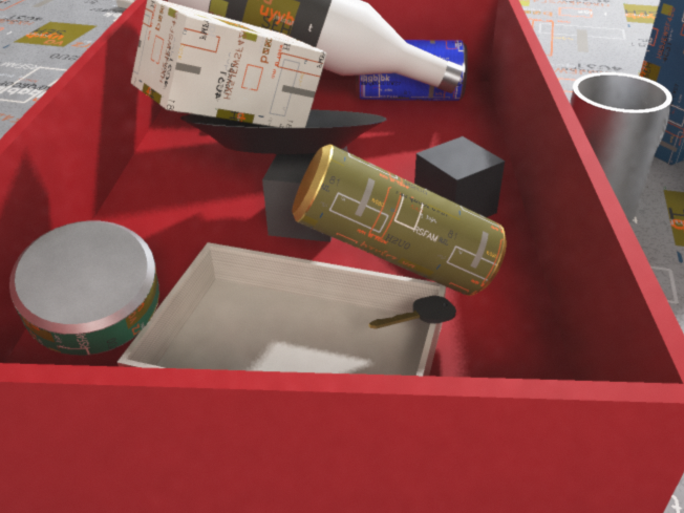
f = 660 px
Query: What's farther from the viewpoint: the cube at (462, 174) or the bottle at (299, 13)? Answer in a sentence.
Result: The bottle is further.
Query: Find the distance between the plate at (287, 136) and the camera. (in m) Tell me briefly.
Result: Somewhere near 0.465 metres.
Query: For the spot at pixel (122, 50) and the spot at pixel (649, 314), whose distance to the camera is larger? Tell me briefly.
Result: the spot at pixel (122, 50)
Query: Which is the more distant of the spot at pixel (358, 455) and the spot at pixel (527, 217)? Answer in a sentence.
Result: It would be the spot at pixel (527, 217).
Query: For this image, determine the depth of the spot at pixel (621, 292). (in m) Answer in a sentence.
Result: It's 0.349 metres away.
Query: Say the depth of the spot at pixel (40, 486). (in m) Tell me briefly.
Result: Approximately 0.333 metres.
